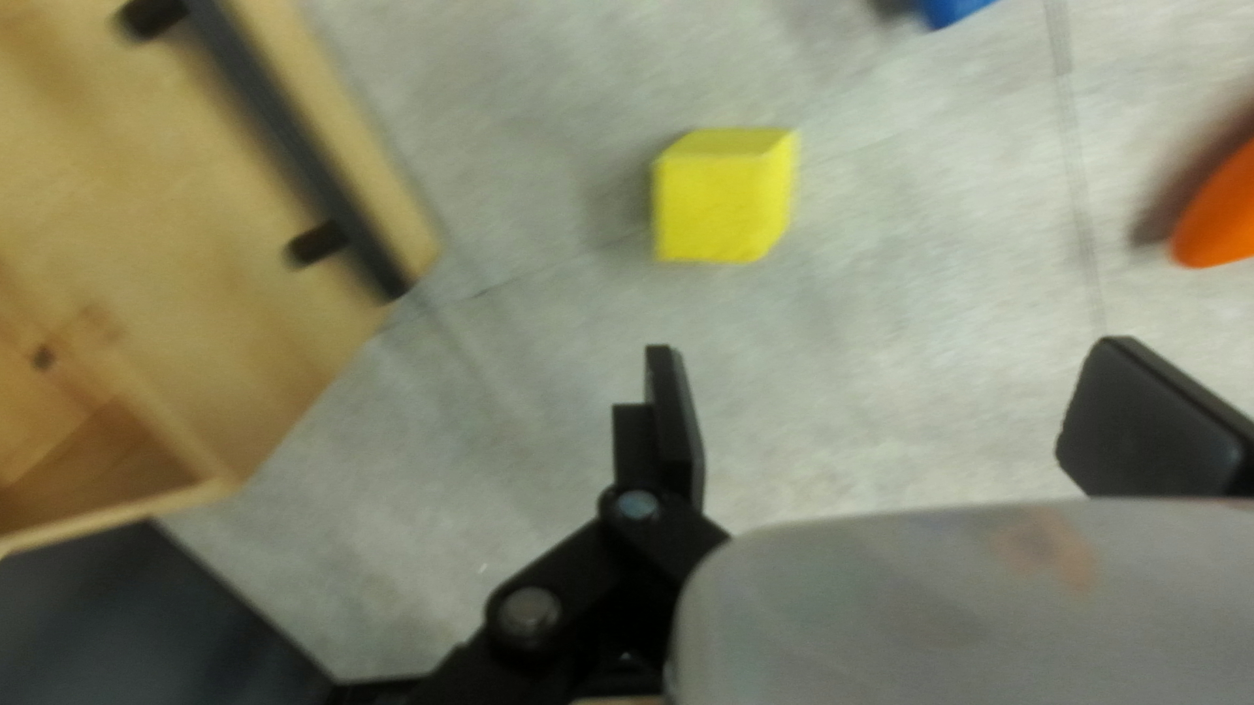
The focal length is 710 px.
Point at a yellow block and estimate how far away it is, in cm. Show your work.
Pixel: (724, 196)
Opposite edges: (725, 128), (725, 262)
Apparent size = 262 - 128 = 134 px
Physical size ≈ 4.8 cm
Depth = focal length * physical size / apparent size = 710 * 4.8 / 134 = 25.4 cm
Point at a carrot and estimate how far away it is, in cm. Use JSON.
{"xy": [1221, 216], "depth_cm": 22.1}
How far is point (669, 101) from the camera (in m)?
0.259
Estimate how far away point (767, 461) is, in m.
0.356
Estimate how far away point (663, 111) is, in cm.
26.2
